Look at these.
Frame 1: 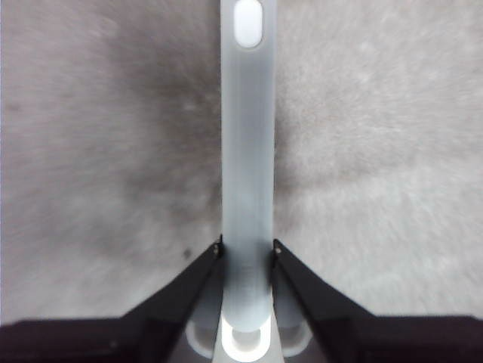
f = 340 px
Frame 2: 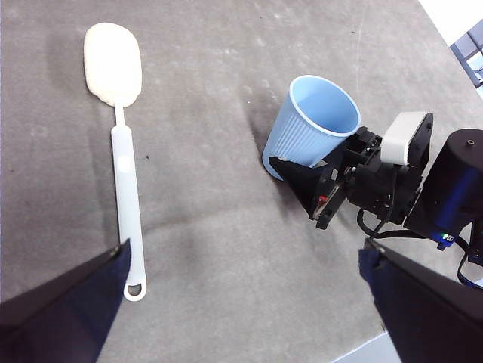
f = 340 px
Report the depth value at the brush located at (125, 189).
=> 31.5 cm
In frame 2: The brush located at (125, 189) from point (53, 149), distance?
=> 7.6 cm
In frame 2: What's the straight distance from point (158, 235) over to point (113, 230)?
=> 4.1 cm
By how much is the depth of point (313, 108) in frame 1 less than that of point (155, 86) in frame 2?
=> 19.0 cm
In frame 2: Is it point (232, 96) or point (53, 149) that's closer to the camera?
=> point (53, 149)
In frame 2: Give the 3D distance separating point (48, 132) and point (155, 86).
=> 13.3 cm
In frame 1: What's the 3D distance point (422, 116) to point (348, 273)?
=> 11.7 cm
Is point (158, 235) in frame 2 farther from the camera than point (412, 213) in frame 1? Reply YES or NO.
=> YES
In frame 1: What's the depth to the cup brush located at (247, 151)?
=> 11.6 cm
